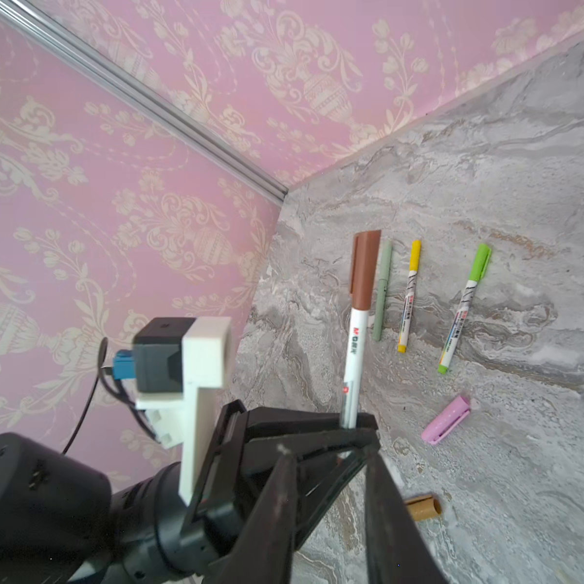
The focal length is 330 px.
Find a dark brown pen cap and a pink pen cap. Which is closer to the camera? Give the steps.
Dark brown pen cap: at (368, 238), depth: about 17.6 cm
Pink pen cap: at (456, 412), depth: about 31.8 cm
Depths: 17.6 < 31.8
Closer to the camera: dark brown pen cap
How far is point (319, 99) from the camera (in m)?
0.594
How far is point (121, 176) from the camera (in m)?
0.668
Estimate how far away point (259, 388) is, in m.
0.611
